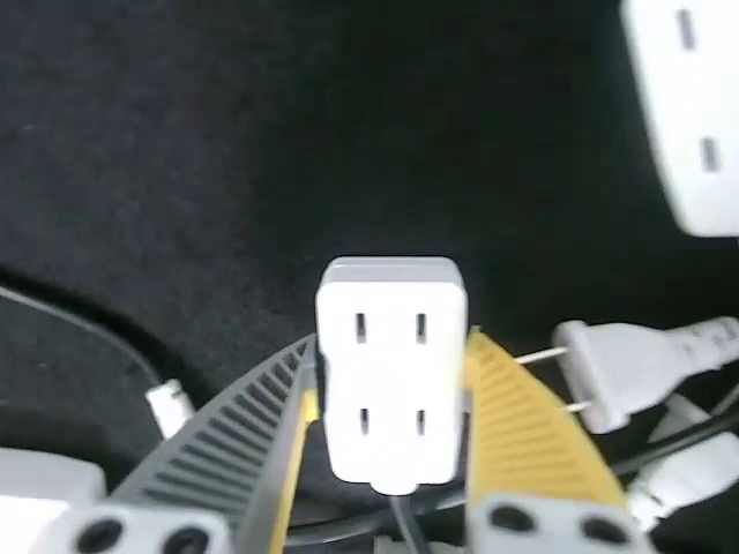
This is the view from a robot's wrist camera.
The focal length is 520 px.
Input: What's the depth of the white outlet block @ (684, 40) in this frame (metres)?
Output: ~0.087 m
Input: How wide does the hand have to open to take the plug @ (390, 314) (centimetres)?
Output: ~2.8 cm
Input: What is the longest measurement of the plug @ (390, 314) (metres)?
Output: ~0.054 m
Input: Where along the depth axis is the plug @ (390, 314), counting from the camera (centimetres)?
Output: ~10.3 cm
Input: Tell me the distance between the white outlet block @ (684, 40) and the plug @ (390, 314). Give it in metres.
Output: ~0.069 m
